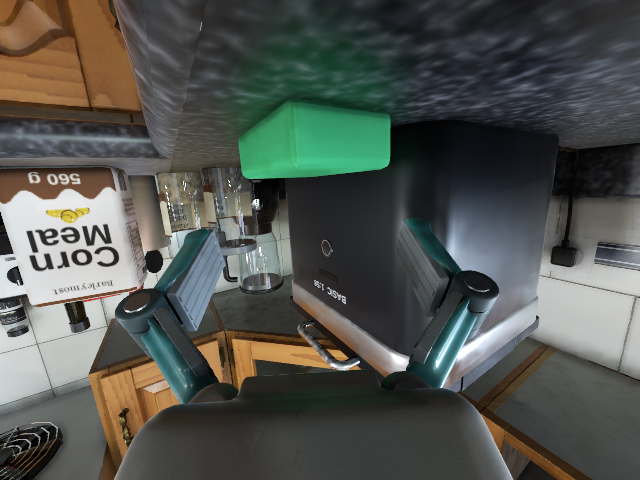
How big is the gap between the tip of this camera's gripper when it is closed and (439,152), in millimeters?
118

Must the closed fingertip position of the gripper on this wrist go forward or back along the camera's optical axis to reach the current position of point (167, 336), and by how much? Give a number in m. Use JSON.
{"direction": "back", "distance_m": 0.058}

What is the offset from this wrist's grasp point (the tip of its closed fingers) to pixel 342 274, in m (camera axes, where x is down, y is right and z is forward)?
(0.038, 0.031, 0.142)

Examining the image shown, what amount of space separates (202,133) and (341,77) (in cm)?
12.9

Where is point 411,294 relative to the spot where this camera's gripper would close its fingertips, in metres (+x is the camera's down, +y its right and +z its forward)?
(0.044, 0.081, 0.069)

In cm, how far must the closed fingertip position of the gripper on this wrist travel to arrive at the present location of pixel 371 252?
11.0

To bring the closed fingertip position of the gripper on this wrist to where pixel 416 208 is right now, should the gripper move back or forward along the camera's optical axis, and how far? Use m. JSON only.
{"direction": "forward", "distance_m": 0.053}

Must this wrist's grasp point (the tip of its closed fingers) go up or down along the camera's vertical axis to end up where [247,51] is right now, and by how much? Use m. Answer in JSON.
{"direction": "up", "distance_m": 0.060}

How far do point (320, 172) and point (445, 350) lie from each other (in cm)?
11.9

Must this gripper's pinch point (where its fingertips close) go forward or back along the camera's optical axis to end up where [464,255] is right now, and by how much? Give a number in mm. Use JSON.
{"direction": "forward", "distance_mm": 70}

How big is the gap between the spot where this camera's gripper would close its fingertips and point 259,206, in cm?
59.1

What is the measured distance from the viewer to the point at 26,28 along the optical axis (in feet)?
0.83

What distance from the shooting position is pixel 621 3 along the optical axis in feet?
0.21

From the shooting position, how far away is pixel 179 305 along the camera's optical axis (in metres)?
0.10

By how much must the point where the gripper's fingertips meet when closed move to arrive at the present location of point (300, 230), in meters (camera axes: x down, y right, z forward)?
(-0.014, -0.022, 0.215)

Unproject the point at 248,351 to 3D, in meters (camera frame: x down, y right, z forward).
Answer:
(0.298, -0.191, 0.667)

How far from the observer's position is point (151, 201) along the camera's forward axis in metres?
0.57

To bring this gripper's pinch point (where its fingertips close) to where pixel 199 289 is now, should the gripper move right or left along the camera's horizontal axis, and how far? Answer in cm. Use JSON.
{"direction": "left", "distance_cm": 4.8}

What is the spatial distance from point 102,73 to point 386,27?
0.36 metres

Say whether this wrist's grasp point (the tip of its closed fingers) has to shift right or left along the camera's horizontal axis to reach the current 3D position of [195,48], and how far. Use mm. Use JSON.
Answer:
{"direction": "left", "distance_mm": 32}
